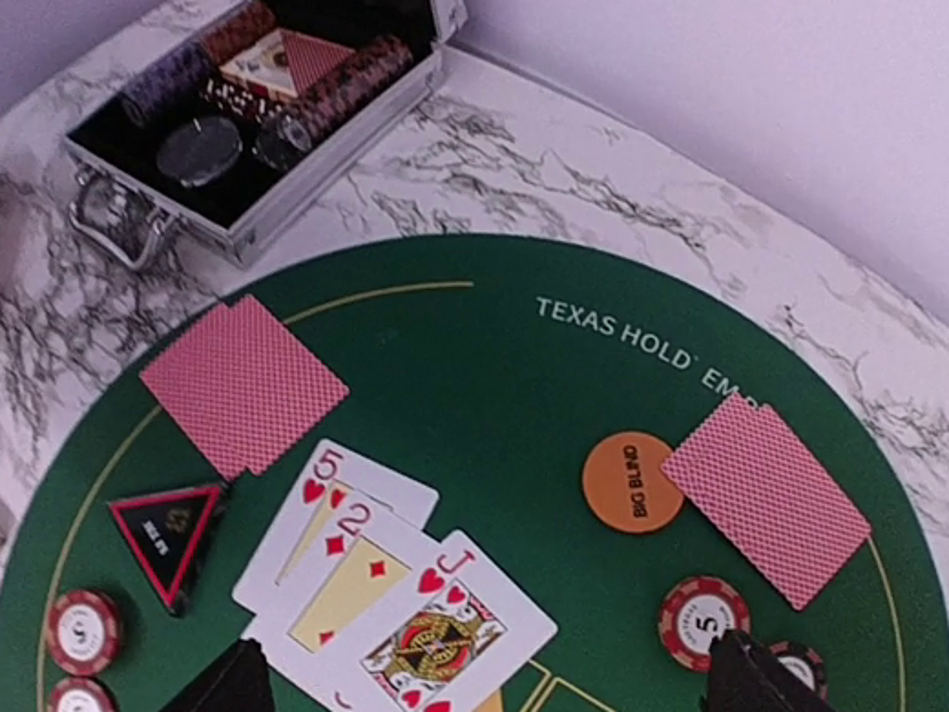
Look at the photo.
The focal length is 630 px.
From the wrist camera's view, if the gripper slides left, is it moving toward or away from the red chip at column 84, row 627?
Toward.
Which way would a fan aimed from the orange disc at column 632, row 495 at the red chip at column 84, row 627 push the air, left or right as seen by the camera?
Left.
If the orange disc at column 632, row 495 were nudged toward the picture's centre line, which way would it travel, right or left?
Left.
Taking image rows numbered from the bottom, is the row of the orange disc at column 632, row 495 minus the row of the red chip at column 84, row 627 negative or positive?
Positive.
